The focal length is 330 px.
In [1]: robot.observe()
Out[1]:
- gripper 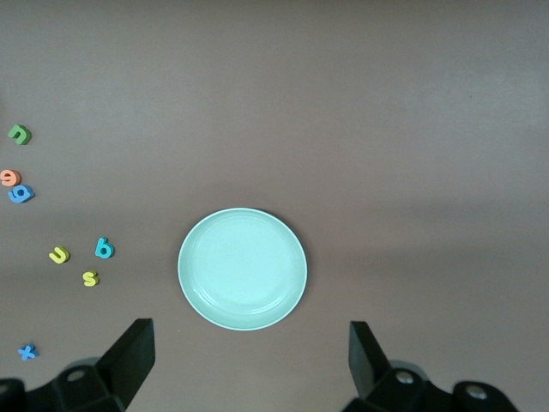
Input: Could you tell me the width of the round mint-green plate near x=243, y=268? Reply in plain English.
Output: About 7.8 inches across.
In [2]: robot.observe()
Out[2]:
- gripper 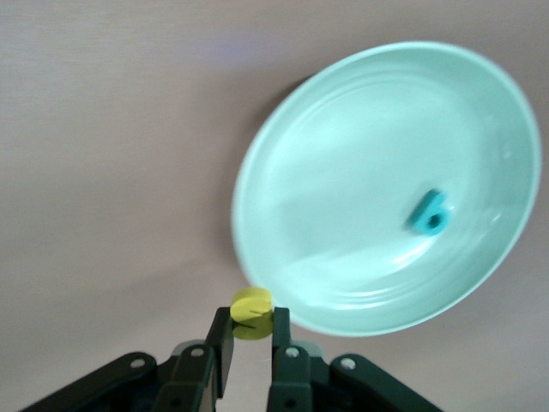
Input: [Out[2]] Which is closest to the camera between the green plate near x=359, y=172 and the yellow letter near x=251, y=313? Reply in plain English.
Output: The yellow letter is closer.
